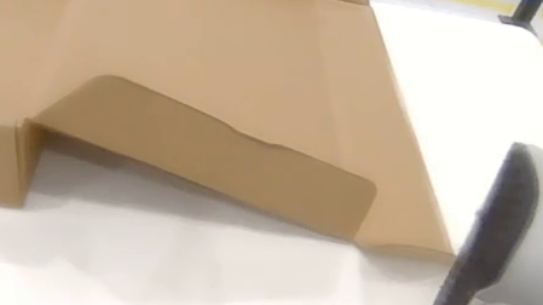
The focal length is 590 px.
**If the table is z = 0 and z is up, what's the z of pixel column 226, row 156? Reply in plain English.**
It's 6 cm up.

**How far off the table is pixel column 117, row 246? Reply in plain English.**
It's 0 cm up.

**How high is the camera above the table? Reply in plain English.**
The camera is at 27 cm.

